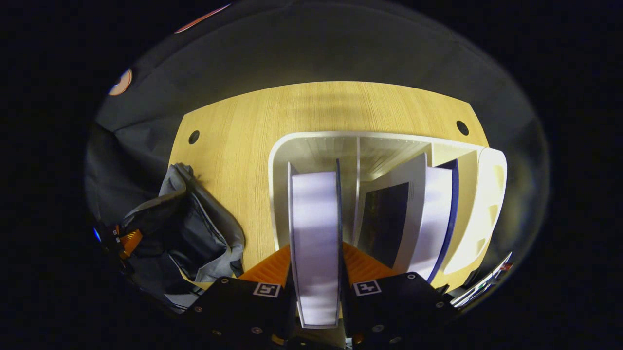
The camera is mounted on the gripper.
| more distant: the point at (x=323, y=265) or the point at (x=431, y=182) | point at (x=323, y=265) |
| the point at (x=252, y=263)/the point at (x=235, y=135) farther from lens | point at (x=235, y=135) |
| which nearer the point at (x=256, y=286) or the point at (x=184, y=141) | point at (x=256, y=286) |
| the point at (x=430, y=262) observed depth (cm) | 7.1 |
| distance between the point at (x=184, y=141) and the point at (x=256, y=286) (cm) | 56.7 |
